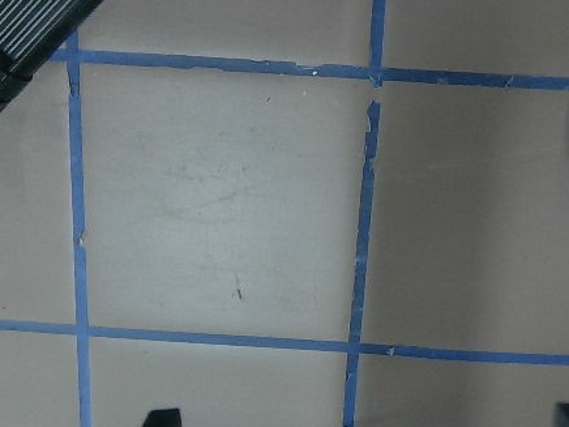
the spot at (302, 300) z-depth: 52.3cm.
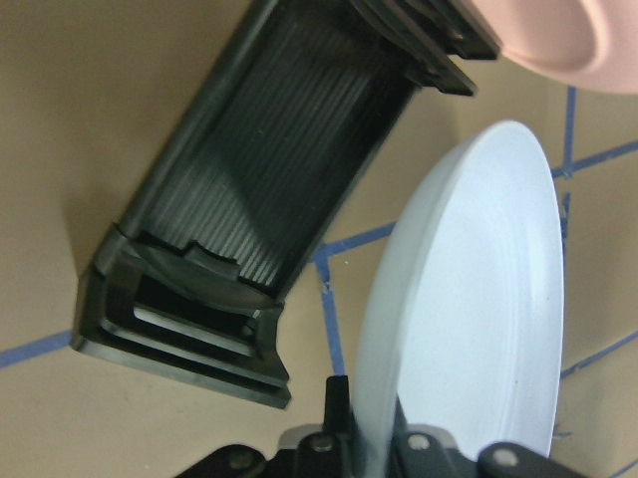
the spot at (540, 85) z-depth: 36.2cm.
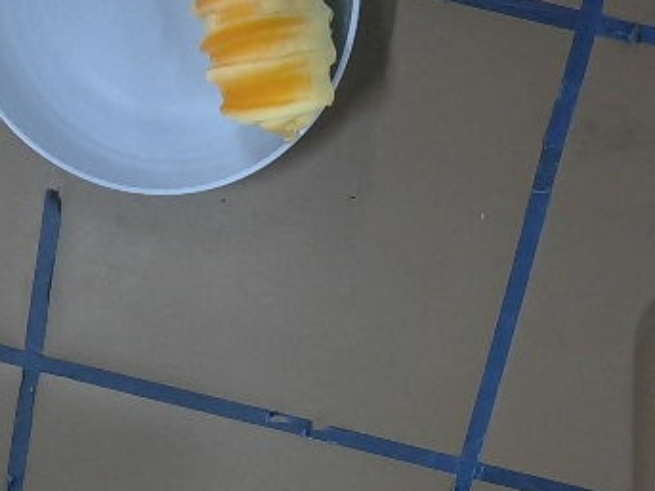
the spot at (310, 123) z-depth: 41.5cm.
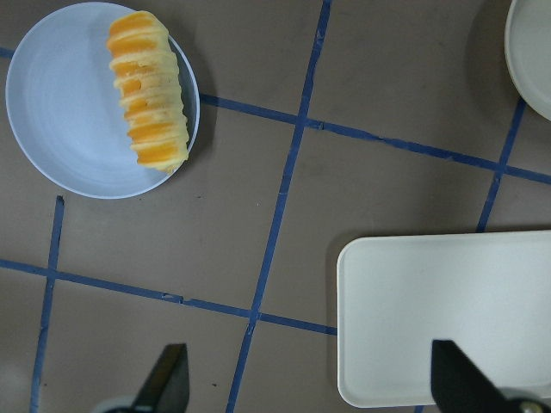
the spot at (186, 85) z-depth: 41.9cm.
